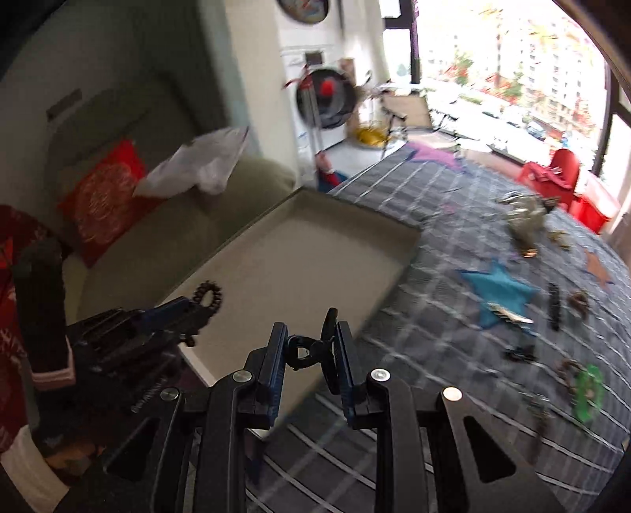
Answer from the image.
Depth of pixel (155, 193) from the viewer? 0.644 m
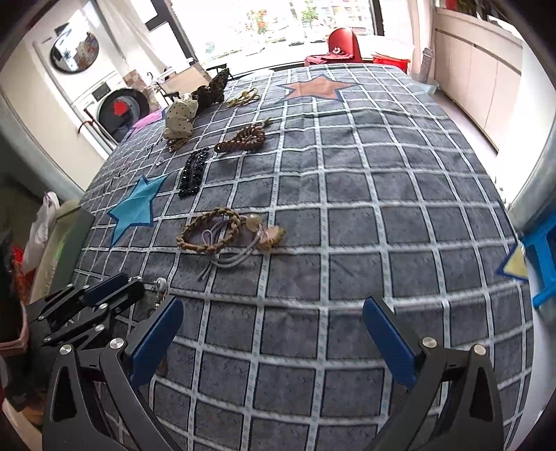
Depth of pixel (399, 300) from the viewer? 0.116 m
